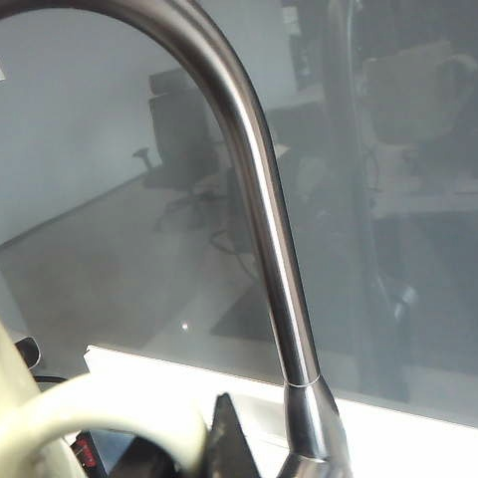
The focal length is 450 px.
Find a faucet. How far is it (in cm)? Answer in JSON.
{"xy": [178, 24], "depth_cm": 19.7}
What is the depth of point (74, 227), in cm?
44.4
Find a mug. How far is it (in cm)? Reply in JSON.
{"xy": [419, 87], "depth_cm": 24.9}
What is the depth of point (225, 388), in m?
0.45
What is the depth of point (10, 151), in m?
0.44
